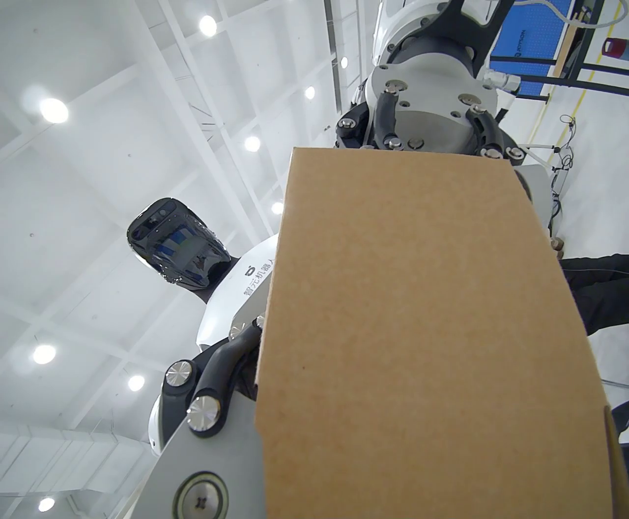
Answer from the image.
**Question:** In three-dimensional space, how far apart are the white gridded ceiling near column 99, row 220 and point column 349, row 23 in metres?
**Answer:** Approx. 5.70 m.

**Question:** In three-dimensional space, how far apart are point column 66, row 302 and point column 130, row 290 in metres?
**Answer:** Approx. 0.83 m.

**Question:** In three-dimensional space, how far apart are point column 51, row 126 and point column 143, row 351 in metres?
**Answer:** Approx. 3.63 m.

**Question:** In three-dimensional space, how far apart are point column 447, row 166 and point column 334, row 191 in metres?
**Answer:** Approx. 0.04 m.

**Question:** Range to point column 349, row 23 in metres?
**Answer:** Approx. 4.41 m.

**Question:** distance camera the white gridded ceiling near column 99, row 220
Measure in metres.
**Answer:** Approx. 3.26 m.

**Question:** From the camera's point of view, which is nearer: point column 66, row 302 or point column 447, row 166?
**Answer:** Point column 447, row 166.

